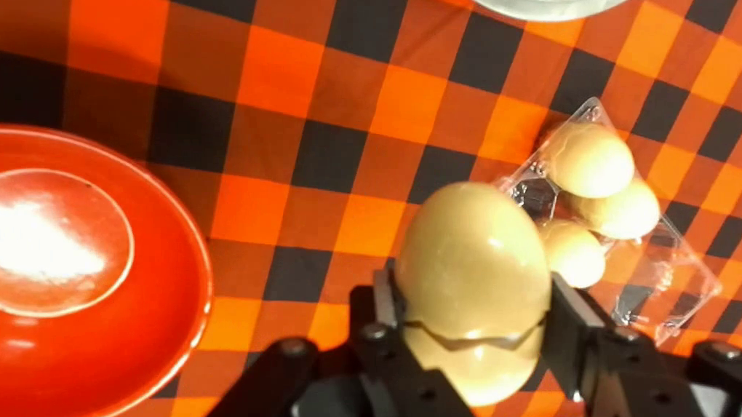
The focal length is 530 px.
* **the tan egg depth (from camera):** 143 mm
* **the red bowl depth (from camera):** 286 mm
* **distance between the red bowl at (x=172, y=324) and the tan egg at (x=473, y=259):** 199 mm
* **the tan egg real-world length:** 65 mm
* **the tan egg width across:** 42 mm
